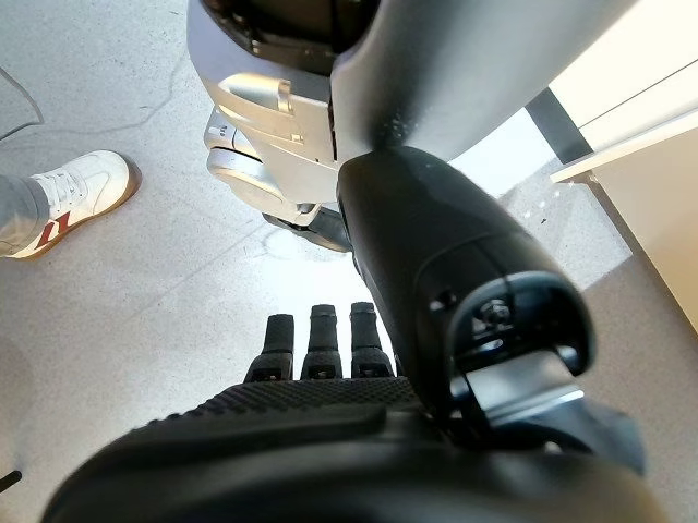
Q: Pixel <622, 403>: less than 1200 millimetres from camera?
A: Yes
